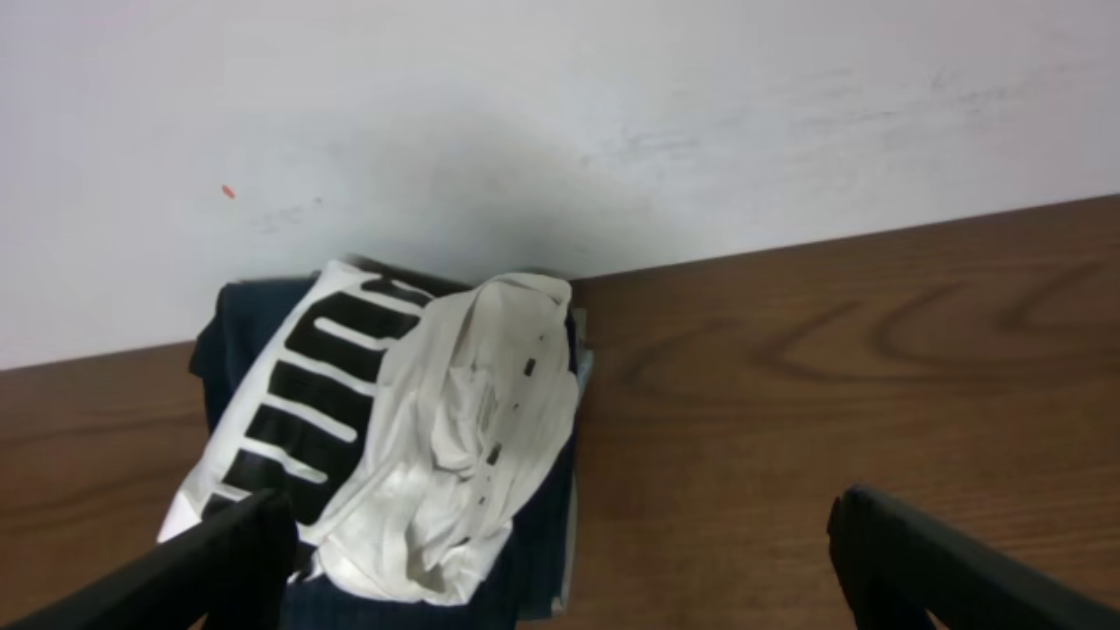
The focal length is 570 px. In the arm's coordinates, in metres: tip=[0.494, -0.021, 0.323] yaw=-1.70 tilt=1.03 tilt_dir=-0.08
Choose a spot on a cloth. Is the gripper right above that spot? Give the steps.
Cloth: pixel (518, 588)
Going straight down, the gripper lands: below the image
Gap right in the image ≈ -0.051 m
Gap up in the image ≈ 0.025 m
Image right, in the arm's axes = (cos(yaw), sin(yaw)) = (cos(-1.70), sin(-1.70)) = (-0.129, -0.992)
Image up, in the arm's axes = (-sin(yaw), cos(yaw)) = (0.992, -0.129)
Move = gap right × image right + gap up × image up = -0.051 × (-0.129, -0.992) + 0.025 × (0.992, -0.129) = (0.031, 0.047) m
Target = tip + move = (0.494, -0.021) + (0.031, 0.047) = (0.525, 0.026) m
Length of the move = √(0.031² + 0.047²) = 0.056 m
Lined up (within 0.02 m)? 0.056 ≥ 0.02, so no
